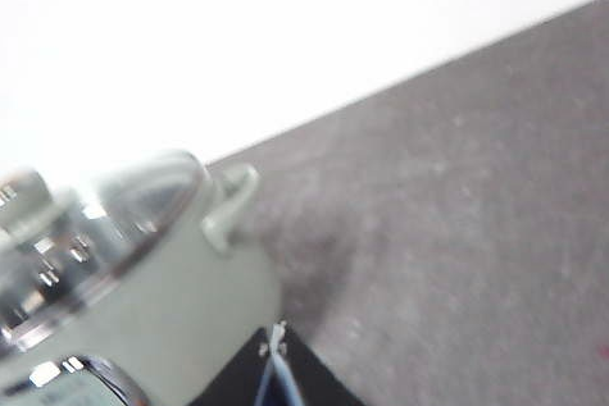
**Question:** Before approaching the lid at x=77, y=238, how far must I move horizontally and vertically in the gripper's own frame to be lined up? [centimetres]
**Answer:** left: 14.1 cm, down: 8.5 cm

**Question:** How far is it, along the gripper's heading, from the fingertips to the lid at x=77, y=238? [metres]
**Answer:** about 0.272 m

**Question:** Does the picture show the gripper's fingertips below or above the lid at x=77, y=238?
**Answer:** below

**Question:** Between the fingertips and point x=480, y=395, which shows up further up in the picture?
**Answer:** the fingertips

